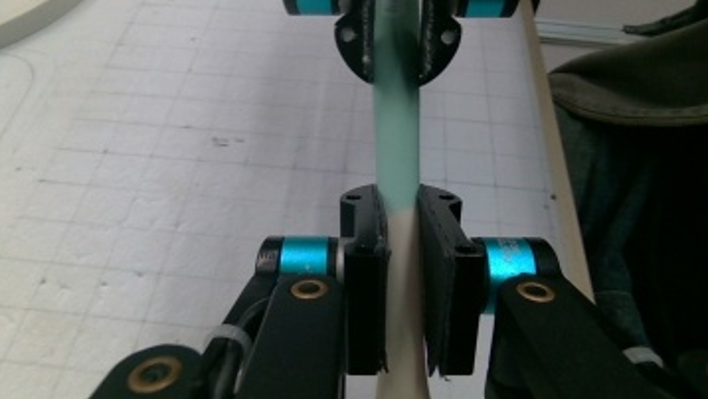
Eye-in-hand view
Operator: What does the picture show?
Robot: Black gripper jaws with bright blue joints sit around a green and beige rod above a white table marked with grid lines.
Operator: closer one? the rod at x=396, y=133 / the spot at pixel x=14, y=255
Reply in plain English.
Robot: In this photo, of the rod at x=396, y=133 and the spot at pixel x=14, y=255, the one closer to the camera is the rod at x=396, y=133.
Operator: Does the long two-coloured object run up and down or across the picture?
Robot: Up and down
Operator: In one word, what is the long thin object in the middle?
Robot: Rod
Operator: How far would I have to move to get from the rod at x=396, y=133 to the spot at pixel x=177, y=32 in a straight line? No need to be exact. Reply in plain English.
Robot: Measured point to point, the rod at x=396, y=133 and the spot at pixel x=177, y=32 are 21 cm apart.
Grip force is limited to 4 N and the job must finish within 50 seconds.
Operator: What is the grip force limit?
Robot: The grip force limit is 4 N.
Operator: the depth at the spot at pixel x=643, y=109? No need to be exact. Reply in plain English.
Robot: From the viewpoint of this photo, the spot at pixel x=643, y=109 is 34 cm away.
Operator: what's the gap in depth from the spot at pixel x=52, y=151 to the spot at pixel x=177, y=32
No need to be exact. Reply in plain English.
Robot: The depth of the spot at pixel x=177, y=32 exceeds that of the spot at pixel x=52, y=151 by 5 cm.
